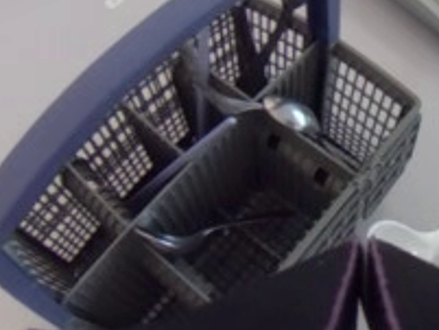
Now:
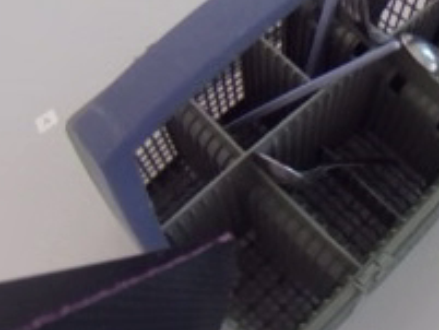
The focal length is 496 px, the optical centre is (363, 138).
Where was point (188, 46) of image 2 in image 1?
[20, 163]
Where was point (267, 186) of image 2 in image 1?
[152, 255]
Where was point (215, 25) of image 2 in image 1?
[37, 143]
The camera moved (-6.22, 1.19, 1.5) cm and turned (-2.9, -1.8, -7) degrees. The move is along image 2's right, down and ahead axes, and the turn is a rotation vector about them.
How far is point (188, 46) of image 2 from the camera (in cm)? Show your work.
Match in image 1: (20, 163)
Lens distortion: too large to triangulate
Depth by eye ≈ 12.3 cm
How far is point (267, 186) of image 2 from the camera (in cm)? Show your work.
Match in image 1: (152, 255)
Lens distortion: too large to triangulate
Depth by eye ≈ 22.5 cm
